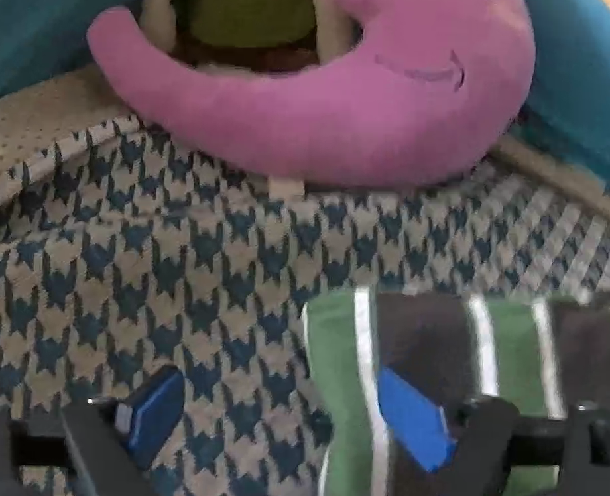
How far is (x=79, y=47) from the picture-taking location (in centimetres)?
29.7

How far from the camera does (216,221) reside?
0.237m

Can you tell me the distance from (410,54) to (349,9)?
0.248ft

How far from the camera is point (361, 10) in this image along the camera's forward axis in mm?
310

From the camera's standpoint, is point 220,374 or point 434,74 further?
point 434,74

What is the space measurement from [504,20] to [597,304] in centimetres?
19.2

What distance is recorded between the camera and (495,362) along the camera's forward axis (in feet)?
0.628

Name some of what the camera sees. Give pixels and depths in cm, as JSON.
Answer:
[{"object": "bed cover", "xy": [119, 294], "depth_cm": 21.1}]

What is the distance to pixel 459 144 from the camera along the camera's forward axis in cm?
28.4

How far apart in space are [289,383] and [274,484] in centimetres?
4.8

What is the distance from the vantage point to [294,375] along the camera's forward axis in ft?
0.700

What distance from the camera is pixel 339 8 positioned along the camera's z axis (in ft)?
1.078

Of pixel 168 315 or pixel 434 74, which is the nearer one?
pixel 168 315

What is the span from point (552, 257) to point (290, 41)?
0.245 metres

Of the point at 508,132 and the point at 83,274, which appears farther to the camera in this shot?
the point at 508,132

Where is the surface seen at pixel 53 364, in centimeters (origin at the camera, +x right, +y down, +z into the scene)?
(-10.4, 4.8, 18.2)

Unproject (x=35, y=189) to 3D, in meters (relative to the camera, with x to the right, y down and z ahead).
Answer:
(-0.148, -0.032, 0.241)

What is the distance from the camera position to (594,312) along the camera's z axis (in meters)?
0.208
